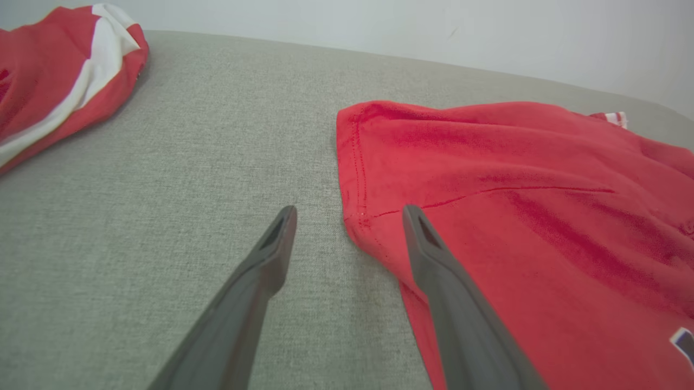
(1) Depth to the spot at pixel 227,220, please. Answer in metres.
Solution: About 0.155 m from the camera.
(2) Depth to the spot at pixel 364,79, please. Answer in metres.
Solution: About 0.278 m from the camera.
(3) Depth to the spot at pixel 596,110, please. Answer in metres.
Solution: About 0.332 m from the camera.
